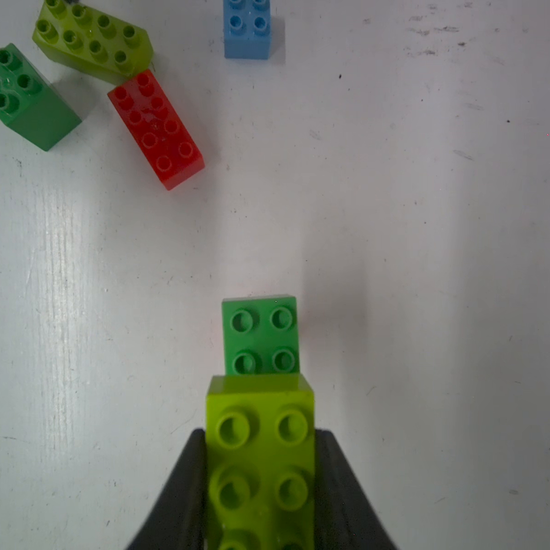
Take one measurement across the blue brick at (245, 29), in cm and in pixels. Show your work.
Real size ≈ 3.1 cm
Edge pixels: (224, 29), (271, 29)
Size in the image = 271 - 224 = 47 px
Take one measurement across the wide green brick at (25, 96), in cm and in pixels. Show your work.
Real size ≈ 3.2 cm
Edge pixels: (0, 119), (44, 80)
Size in the image = √((44 - 0)² + (119 - 80)²) = 59 px
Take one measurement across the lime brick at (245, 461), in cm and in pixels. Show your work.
Real size ≈ 2.9 cm
Edge pixels: (207, 461), (314, 461)
Size in the image = 314 - 207 = 107 px
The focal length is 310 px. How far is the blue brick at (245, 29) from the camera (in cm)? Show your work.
Distance from the camera = focal length · real size / size in the image = 310 · 3.1 / 47 = 20.4 cm
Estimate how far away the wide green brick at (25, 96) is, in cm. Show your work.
Distance from the camera = focal length · real size / size in the image = 310 · 3.2 / 59 = 16.8 cm
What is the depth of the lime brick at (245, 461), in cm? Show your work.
Distance from the camera = focal length · real size / size in the image = 310 · 2.9 / 107 = 8.4 cm
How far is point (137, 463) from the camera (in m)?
0.22
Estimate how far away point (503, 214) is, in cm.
24.7
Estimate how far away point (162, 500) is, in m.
0.07
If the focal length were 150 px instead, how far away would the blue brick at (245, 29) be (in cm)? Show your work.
Distance from the camera = focal length · real size / size in the image = 150 · 3.1 / 47 = 9.9 cm
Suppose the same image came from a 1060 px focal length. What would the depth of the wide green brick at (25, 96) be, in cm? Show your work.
Distance from the camera = focal length · real size / size in the image = 1060 · 3.2 / 59 = 57.5 cm
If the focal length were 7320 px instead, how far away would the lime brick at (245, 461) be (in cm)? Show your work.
Distance from the camera = focal length · real size / size in the image = 7320 · 2.9 / 107 = 198.4 cm
